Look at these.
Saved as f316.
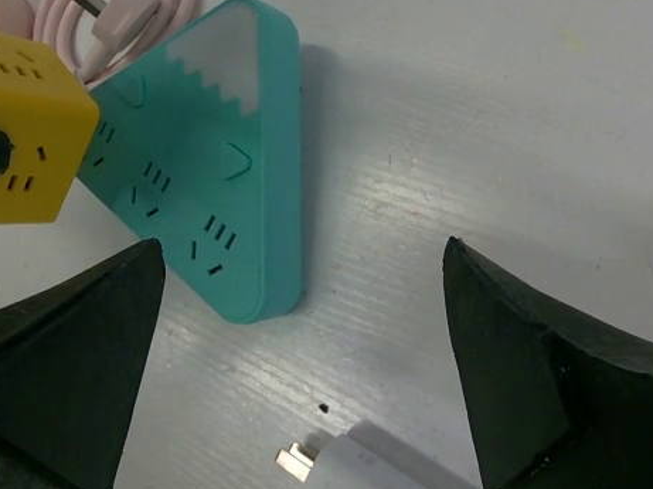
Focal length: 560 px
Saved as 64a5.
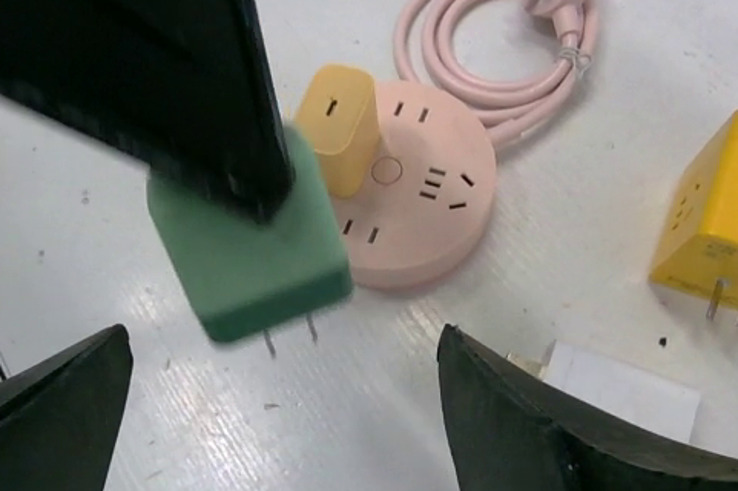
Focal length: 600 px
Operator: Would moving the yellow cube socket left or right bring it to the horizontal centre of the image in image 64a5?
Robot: left
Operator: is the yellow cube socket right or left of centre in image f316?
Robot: left
